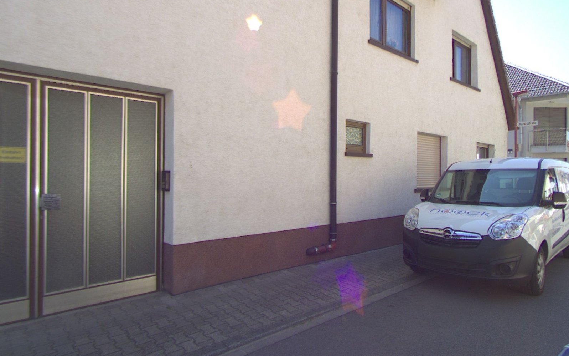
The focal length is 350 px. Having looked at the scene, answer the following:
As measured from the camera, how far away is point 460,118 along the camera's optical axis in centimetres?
966

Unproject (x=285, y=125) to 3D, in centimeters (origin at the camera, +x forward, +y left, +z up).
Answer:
(559, -1, 79)

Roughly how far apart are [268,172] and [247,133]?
26.5 inches

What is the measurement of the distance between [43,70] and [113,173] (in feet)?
4.05

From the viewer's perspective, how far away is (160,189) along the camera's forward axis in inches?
179

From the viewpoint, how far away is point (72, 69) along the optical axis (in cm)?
371

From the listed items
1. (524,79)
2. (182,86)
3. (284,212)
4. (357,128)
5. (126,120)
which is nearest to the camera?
(126,120)

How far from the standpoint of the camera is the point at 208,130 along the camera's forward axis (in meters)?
4.73

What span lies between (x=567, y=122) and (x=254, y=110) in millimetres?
22633

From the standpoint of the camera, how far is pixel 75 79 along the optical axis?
3.93 m

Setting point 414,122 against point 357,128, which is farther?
point 414,122

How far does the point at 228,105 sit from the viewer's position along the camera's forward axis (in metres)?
4.92

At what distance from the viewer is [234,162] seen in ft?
16.3

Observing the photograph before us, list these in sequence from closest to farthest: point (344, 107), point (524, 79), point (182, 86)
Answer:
1. point (182, 86)
2. point (344, 107)
3. point (524, 79)

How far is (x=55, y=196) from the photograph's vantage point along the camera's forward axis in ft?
12.3

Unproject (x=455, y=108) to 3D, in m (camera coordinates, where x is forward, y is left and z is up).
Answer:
(9.45, -4.64, 1.80)

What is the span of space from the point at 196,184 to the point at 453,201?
385 centimetres

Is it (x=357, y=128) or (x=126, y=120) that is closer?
(x=126, y=120)

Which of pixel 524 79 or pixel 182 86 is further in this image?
pixel 524 79

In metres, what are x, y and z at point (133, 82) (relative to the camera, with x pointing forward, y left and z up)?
(4.12, 1.75, 1.06)

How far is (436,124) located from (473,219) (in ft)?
16.0

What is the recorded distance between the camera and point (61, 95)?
3899 mm

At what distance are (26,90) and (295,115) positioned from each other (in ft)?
11.5
